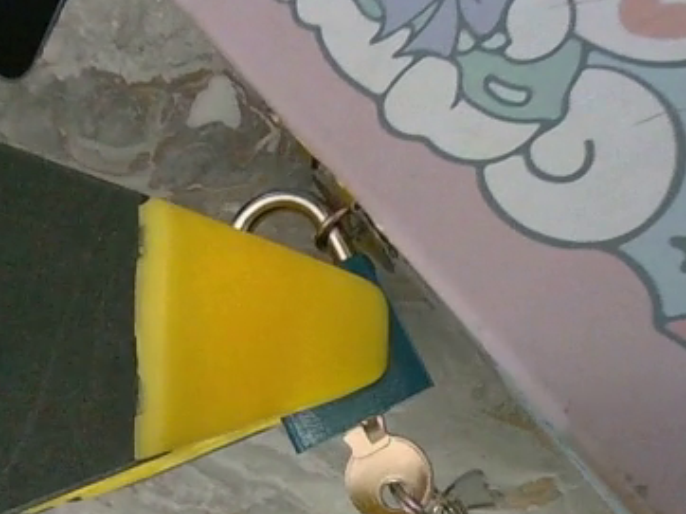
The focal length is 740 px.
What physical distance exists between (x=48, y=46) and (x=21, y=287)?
218 mm

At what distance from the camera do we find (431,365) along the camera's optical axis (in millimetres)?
183

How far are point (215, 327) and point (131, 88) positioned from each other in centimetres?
18.5

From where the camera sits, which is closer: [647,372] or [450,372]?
[647,372]

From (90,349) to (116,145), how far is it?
0.17m

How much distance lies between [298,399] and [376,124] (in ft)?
0.13

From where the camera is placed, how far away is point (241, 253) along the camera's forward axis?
0.10 metres

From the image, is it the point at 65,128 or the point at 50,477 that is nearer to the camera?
the point at 50,477

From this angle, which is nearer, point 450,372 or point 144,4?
point 450,372

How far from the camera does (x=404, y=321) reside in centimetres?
18.9

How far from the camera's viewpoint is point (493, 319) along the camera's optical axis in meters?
0.08

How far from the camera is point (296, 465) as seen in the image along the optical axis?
0.19 meters

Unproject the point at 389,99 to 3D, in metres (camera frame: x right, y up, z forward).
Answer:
(0.006, 0.019, 0.091)

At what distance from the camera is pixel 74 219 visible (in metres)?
0.10

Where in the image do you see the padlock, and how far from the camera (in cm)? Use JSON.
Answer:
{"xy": [381, 393], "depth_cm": 11.4}

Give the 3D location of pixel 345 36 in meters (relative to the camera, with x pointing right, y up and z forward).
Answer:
(0.000, 0.028, 0.098)

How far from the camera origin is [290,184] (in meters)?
0.22

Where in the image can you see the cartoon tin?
(580, 156)

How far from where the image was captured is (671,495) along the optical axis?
0.06m
